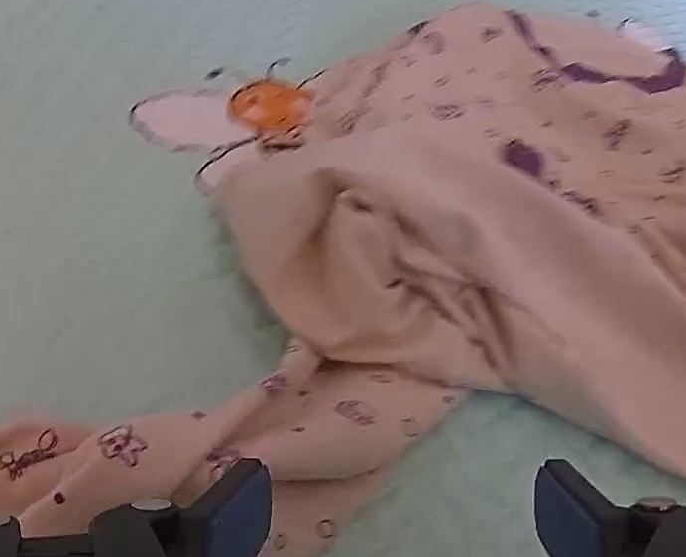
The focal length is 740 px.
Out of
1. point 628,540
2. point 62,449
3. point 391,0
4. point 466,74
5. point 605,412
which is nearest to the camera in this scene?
point 628,540

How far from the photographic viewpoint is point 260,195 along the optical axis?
29.8cm

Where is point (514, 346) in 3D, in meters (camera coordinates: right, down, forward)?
(0.065, 0.026, 0.276)

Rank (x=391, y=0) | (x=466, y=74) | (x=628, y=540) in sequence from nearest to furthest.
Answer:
(x=628, y=540)
(x=466, y=74)
(x=391, y=0)

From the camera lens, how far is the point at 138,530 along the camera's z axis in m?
0.092

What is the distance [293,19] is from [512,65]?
5.46 inches

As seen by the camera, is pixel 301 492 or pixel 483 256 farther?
pixel 483 256

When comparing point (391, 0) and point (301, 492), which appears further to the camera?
point (391, 0)

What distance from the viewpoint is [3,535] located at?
88mm

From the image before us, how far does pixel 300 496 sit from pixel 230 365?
56 mm

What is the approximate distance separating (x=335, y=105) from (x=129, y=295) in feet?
0.554

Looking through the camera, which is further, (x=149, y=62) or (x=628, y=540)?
(x=149, y=62)

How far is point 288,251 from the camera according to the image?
0.282 m

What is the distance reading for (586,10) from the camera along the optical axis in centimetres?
58.9

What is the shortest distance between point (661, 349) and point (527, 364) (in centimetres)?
6.9

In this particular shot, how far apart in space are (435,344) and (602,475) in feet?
0.258

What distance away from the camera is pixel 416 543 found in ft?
0.722

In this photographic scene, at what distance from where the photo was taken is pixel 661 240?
345 mm

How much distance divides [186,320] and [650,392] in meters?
0.182

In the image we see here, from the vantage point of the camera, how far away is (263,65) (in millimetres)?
393

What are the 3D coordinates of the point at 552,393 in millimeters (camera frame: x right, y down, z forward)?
(78, 43, 266)

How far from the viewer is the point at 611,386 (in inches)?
10.63

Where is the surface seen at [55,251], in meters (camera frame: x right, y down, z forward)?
(-0.111, -0.011, 0.270)
